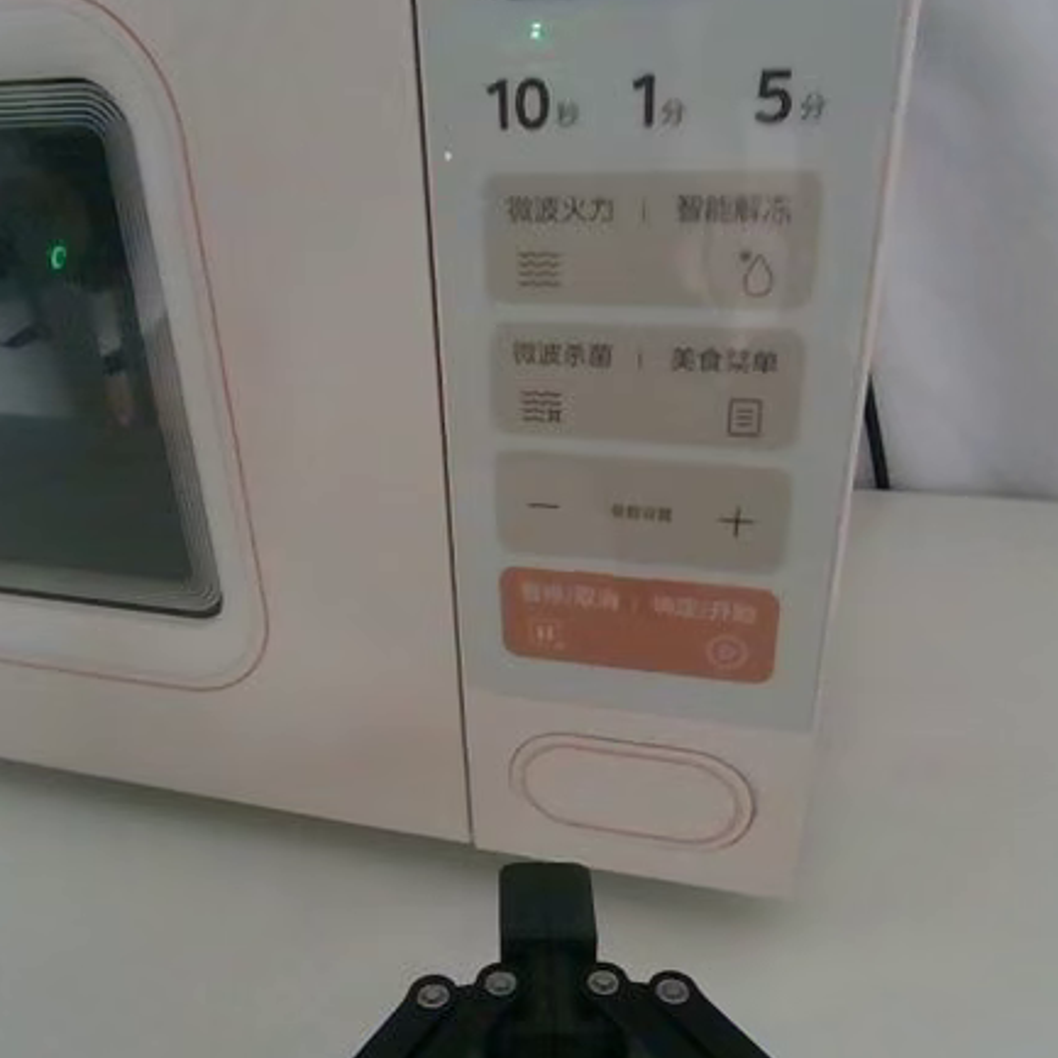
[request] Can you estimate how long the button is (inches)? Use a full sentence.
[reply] The longest visible dimension of the button is 2.2 inches.
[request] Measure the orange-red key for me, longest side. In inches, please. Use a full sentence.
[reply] Taking its longest dimension, the orange-red key measures about 2.3 inches.
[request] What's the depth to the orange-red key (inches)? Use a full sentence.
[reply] The depth of the orange-red key is 8.0 inches.
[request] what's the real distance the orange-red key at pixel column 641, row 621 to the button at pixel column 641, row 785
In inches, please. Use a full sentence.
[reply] The button lies at a distance from the orange-red key of about 1.7 inches.
